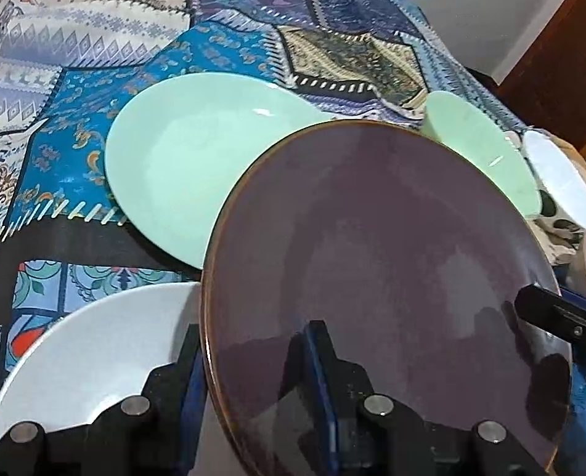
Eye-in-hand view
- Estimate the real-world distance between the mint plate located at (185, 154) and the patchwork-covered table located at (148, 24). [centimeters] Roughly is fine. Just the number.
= 26
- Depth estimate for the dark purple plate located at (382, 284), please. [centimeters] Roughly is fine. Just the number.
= 15
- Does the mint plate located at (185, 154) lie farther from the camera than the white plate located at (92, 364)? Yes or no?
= yes
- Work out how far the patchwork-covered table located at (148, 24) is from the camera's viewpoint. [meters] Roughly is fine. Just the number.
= 0.38
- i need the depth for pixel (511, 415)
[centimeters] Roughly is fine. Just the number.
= 14
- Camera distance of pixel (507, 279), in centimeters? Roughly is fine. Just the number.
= 18
